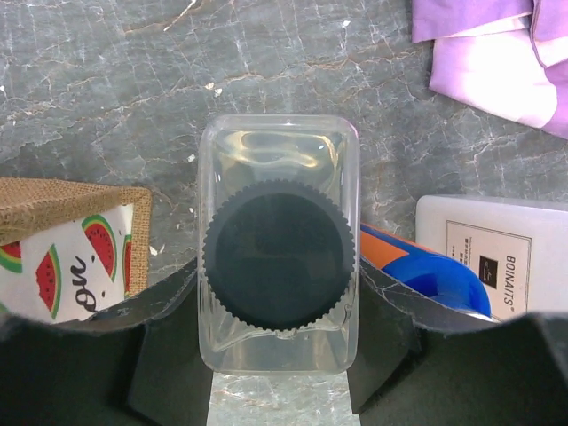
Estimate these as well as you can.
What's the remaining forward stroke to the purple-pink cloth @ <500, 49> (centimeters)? 17.1 cm
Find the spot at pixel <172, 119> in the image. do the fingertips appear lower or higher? lower
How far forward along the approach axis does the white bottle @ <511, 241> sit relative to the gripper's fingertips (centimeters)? 1.4 cm
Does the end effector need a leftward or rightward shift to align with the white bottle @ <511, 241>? right
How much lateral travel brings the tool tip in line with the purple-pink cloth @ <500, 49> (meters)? right: 0.161 m
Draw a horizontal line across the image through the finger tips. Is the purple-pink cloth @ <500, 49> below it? no
